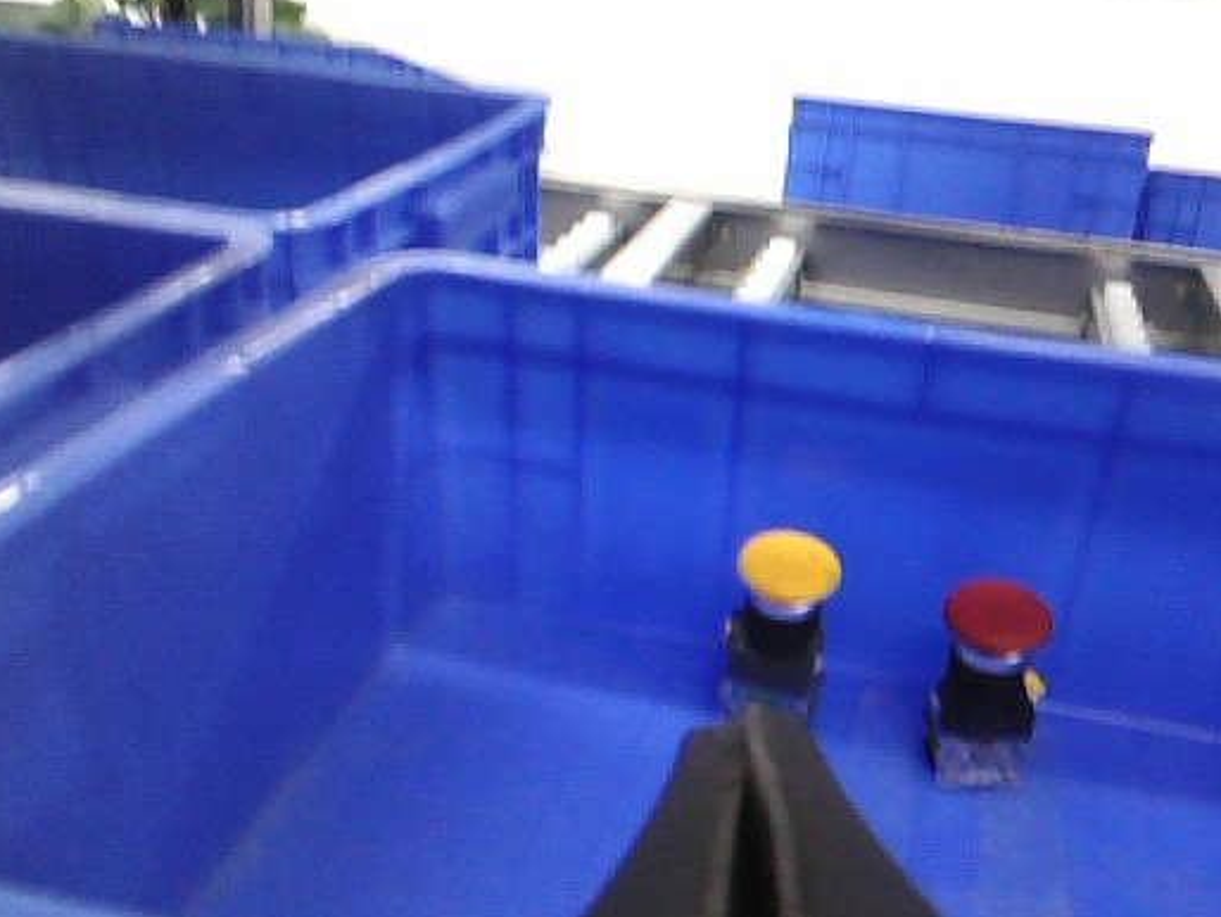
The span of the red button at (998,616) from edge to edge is 3.8cm.
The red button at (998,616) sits 41.8cm from the camera.
